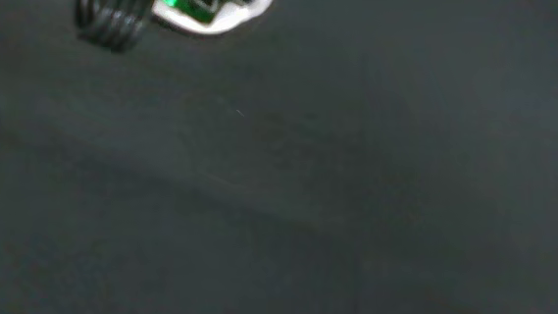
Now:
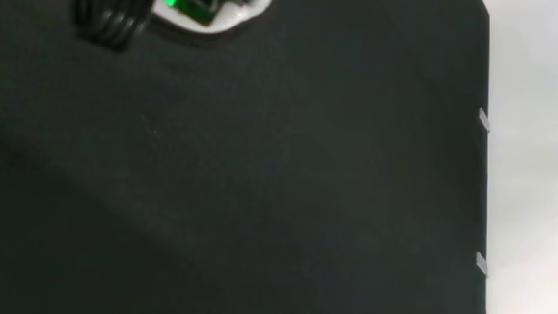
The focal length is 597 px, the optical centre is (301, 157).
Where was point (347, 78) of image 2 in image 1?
out of view
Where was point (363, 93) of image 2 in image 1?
[464, 10]
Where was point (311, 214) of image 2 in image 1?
[434, 152]
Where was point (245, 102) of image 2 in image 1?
[328, 57]
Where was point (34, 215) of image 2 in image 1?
[139, 219]
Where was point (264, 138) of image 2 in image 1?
[358, 88]
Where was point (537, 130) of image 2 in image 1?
out of view
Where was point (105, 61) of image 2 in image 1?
[170, 58]
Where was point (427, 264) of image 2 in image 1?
out of view
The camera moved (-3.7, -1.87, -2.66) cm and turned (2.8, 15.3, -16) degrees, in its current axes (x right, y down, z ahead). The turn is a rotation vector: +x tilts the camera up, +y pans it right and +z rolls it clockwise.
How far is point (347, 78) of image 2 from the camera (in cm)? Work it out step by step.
Same point in image 1: out of view, so can't triangulate
Depth ≈ 62.0 cm
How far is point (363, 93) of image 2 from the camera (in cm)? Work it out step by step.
Same point in image 1: (464, 10)
Lens distortion: small
Without the rotation = (464, 10) rotated by (-2.8, -15.3, 16) degrees = (330, 72)
Parallax in x = 330 - 363 = -33 px
Pixels from centre = 330 - 301 = 29 px
Depth = (focal length * move right - pixels from centre * move ahead) / parallax = (597 * (-3.7) - 29 * (-2.66)) / (-33) = (-2208.9 - (-77.14)) / (-33) = -2131.76 / (-33) = 64.6 cm
